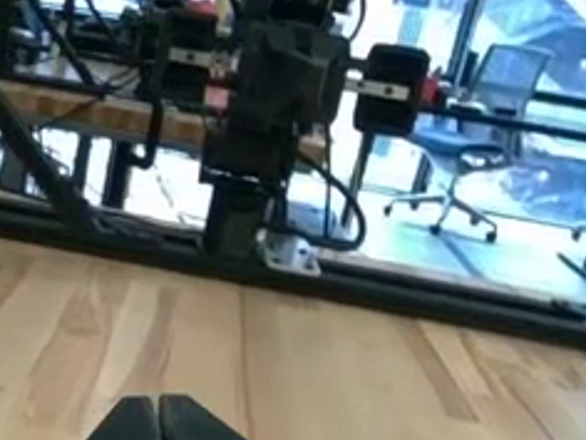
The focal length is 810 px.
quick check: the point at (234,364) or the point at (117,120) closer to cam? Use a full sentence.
From the camera's viewpoint, the closer of the point at (234,364) and the point at (117,120) is the point at (234,364).
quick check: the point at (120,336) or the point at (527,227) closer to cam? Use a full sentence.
From the camera's viewpoint, the closer of the point at (120,336) and the point at (527,227) is the point at (120,336).
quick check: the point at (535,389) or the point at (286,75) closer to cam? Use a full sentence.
From the camera's viewpoint, the closer of the point at (535,389) and the point at (286,75) is the point at (286,75).
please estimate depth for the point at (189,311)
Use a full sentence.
The point at (189,311) appears at a camera distance of 665 millimeters.
